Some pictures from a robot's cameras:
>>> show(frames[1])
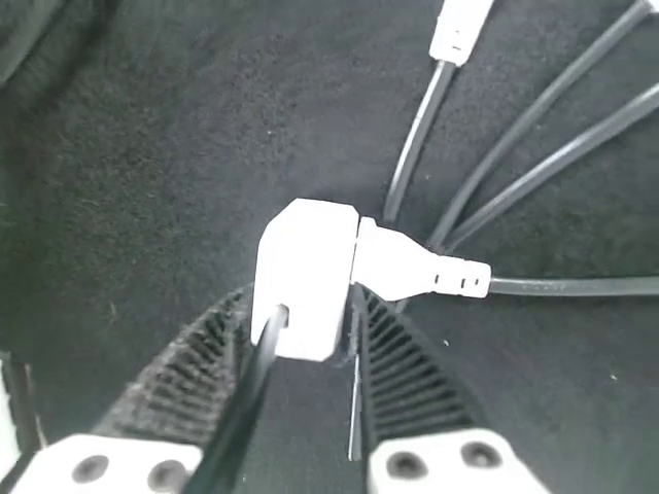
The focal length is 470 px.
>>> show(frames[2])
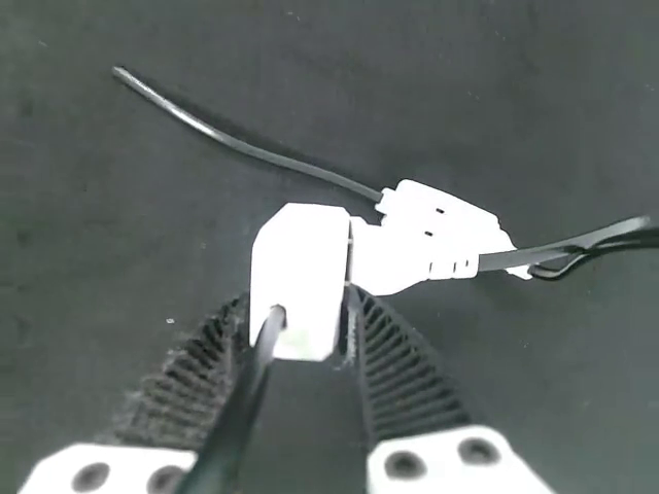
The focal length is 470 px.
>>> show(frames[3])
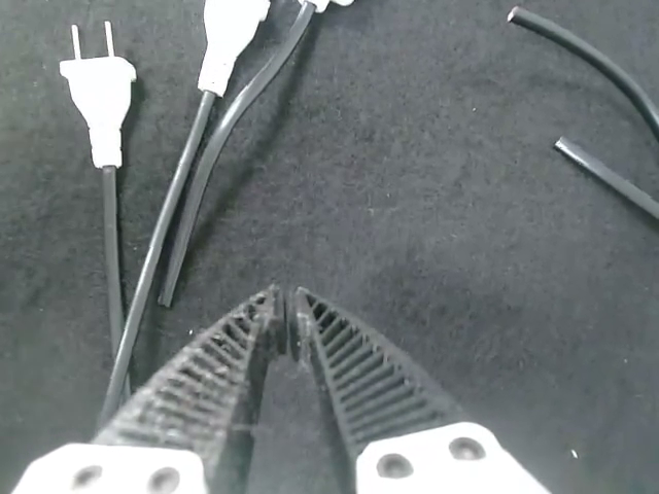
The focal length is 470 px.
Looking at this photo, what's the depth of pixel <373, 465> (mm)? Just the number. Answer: 74
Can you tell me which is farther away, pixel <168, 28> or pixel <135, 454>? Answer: pixel <168, 28>
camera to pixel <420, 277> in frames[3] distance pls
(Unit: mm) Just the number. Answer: 169
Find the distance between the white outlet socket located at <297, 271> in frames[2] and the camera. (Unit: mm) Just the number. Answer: 125
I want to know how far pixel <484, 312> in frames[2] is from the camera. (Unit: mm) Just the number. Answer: 249
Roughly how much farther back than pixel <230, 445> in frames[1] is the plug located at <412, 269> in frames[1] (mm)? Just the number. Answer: 44
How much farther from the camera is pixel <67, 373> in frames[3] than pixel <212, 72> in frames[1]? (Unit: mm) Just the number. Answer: 40
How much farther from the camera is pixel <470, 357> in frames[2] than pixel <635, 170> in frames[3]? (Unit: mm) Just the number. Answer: 79
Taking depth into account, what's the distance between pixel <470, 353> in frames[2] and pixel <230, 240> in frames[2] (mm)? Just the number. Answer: 140
